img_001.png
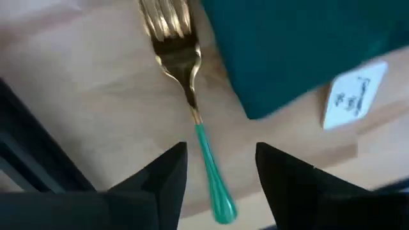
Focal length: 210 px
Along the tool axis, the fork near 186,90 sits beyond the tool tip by 3.7 centimetres.
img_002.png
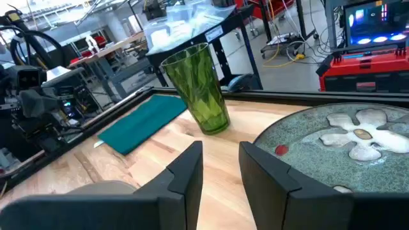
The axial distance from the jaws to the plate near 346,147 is 12.7 centimetres.
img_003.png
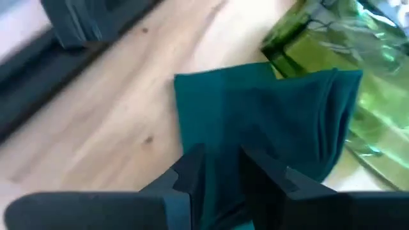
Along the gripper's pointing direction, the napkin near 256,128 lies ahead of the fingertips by 1.7 centimetres.
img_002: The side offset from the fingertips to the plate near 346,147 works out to 16.4 centimetres right.
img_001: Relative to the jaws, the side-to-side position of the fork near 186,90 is 2.3 centimetres left.
